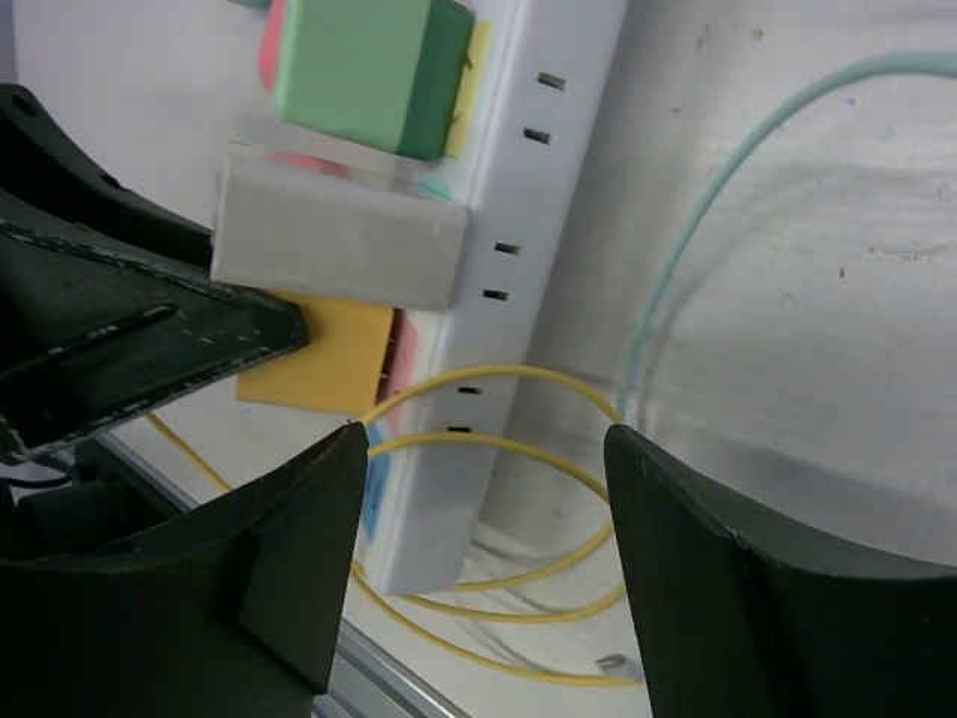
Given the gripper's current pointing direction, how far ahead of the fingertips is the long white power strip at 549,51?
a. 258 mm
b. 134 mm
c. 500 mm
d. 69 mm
d
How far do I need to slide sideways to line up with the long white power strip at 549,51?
right by 16 mm
